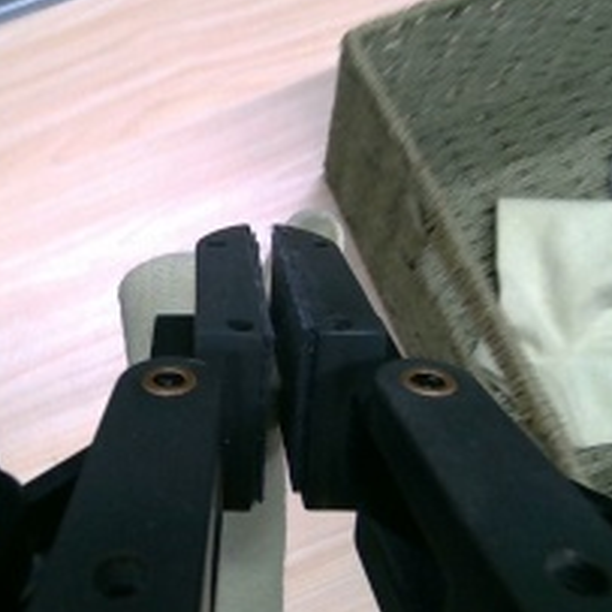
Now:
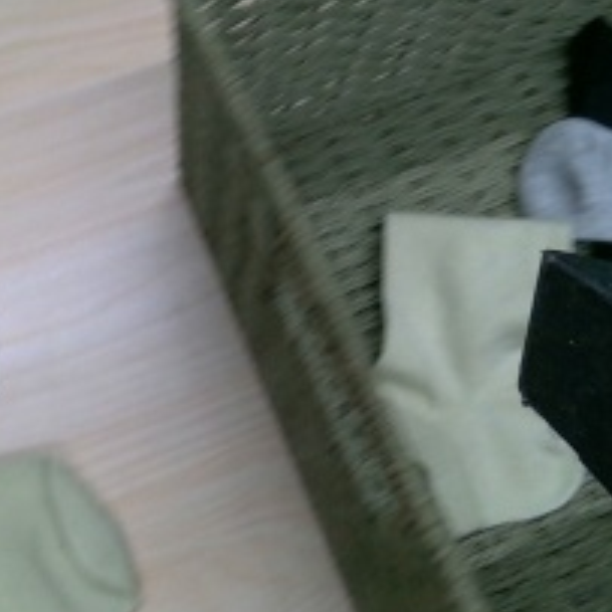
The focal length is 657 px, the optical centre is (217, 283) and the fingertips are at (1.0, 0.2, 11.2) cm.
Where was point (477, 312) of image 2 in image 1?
[577, 276]
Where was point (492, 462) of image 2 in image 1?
[590, 397]
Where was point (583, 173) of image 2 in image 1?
out of view
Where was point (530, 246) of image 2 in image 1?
out of view
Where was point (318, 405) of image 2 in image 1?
[453, 346]
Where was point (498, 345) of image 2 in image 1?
[596, 303]
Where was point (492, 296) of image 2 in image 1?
[590, 264]
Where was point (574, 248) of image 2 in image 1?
out of view
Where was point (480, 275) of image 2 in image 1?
[579, 247]
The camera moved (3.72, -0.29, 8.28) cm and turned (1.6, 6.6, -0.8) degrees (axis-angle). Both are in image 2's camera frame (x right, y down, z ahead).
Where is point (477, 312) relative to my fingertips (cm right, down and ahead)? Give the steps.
Same point in image 1: (577, 276)
Lens distortion: small, but the point shifts too little to triangulate reliably
Depth ≈ 27.6 cm
Right of the camera = (x − centre x) × depth ÷ focal length = (477 − 217) × 27.6 ÷ 657 = 10.9 cm
Down from the camera = (y − centre y) × depth ÷ focal length = (312 − 283) × 27.6 ÷ 657 = 1.2 cm
Offset = (right, down, depth) − fingertips = (10.9, 1.2, 27.6) − (1.0, 0.2, 11.2) = (9.9, 1.0, 16.4) cm
Is that point where the fingertips would close? no
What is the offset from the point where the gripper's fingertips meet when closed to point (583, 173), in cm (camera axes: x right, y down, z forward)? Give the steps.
Same point in image 1: out of view, so can't triangulate
Depth ≈ 29.2 cm
Right of the camera ≈ 16.4 cm
Down from the camera ≈ -5.0 cm
Offset = (right, down, depth) − fingertips = (16.4, -5.0, 29.2) − (1.0, 0.2, 11.2) = (15.4, -5.2, 18.0) cm
Is that point where the fingertips would close? no
